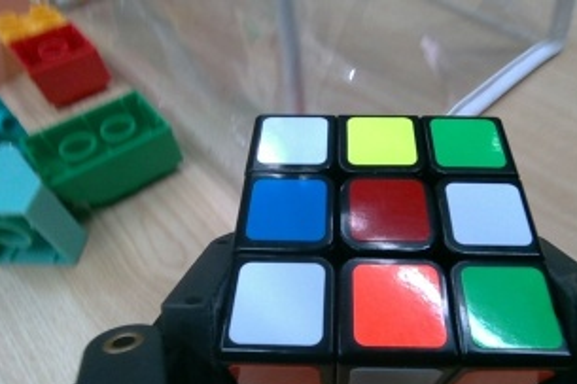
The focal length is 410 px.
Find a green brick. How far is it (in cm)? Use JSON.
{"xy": [101, 144], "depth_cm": 15.9}
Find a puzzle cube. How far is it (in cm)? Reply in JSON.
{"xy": [388, 239], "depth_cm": 7.5}
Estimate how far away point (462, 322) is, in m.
0.065
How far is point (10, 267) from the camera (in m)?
0.151
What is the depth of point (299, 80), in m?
0.210
